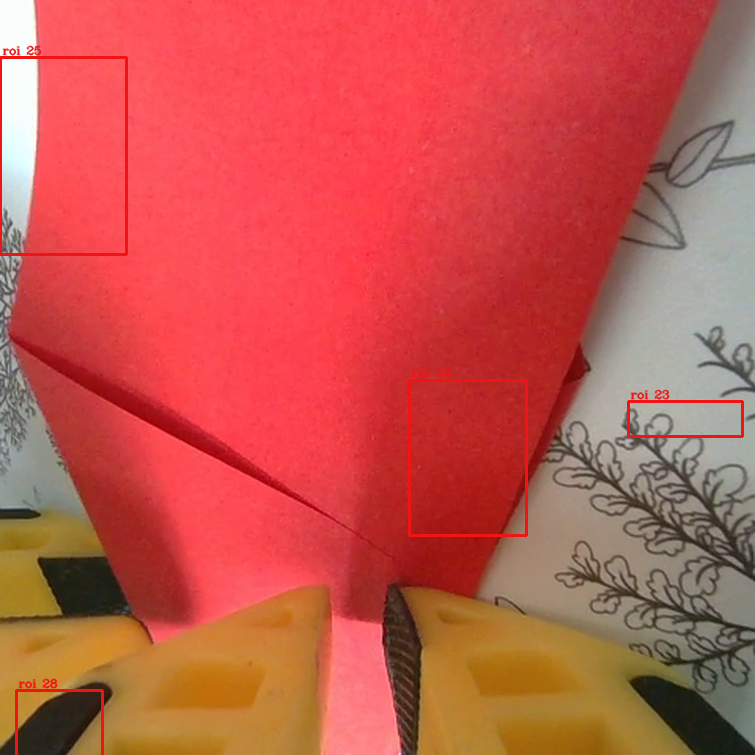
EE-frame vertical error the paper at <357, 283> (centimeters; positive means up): +5.0
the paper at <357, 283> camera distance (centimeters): 7.5
